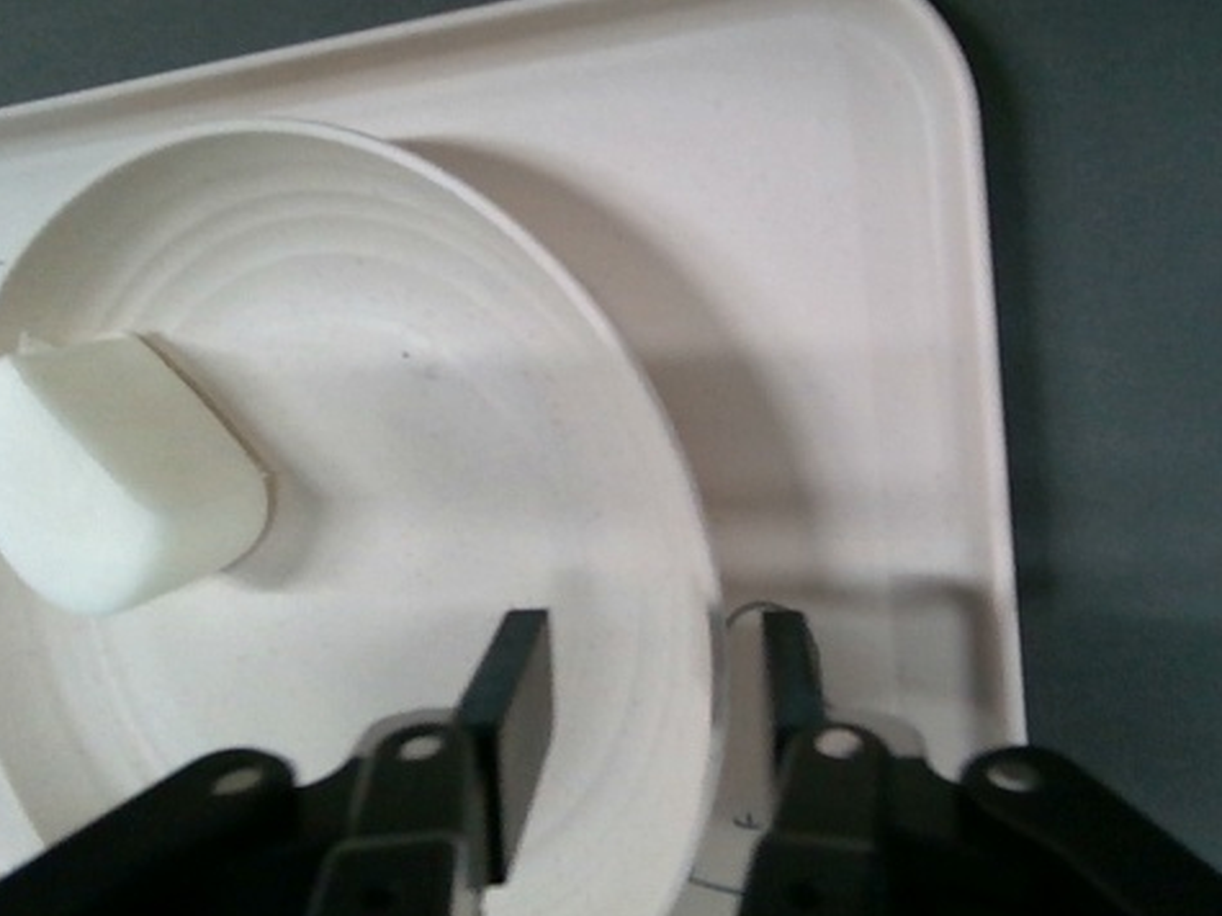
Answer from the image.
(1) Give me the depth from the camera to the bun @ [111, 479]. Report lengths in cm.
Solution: It's about 19.3 cm away.
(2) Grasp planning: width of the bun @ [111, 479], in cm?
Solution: That'd be about 5.8 cm.
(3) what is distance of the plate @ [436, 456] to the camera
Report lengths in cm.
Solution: It's about 21.3 cm away.
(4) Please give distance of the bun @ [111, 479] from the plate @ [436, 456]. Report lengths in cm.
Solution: I'd say 6.2 cm.
